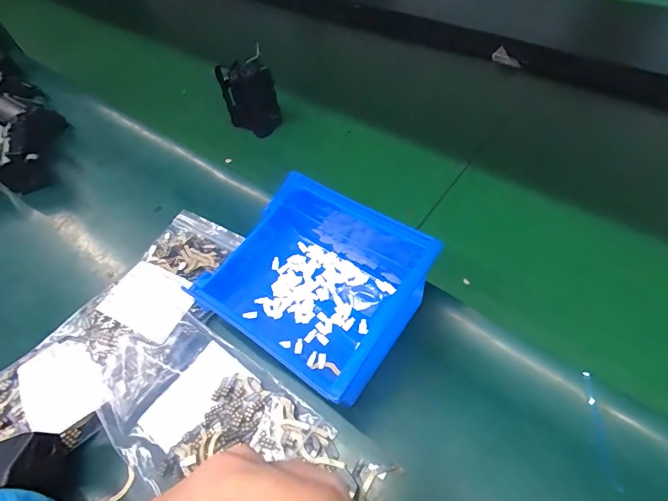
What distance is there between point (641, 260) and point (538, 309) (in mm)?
92

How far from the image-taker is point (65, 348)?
296mm

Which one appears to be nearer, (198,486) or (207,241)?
(198,486)

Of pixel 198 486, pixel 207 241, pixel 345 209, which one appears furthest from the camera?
pixel 207 241

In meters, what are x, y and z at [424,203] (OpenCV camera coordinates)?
(0.080, -0.041, 0.356)

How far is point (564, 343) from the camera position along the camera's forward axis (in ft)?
0.87

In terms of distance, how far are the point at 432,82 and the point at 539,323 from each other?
0.32 m

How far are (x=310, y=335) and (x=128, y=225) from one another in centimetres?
23.1

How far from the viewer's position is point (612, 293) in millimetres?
289

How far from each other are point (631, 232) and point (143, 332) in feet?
1.24

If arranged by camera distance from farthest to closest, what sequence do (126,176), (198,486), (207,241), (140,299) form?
(126,176)
(207,241)
(140,299)
(198,486)

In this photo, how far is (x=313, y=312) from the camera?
29.2cm

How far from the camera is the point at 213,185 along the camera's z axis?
1.177 feet

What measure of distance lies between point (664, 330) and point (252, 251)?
0.29 metres

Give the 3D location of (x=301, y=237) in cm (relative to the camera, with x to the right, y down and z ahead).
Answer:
(-2.6, -1.0, 32.2)

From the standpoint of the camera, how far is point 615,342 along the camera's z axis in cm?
26.8

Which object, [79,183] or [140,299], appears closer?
[140,299]

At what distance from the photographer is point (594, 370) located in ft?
0.81

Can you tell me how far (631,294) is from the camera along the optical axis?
28.7 cm

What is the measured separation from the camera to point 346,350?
0.27 m

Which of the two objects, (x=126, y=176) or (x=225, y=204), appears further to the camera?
(x=126, y=176)

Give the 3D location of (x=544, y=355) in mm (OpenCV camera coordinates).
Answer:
(134, 67, 254)

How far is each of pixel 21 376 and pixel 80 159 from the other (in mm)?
255
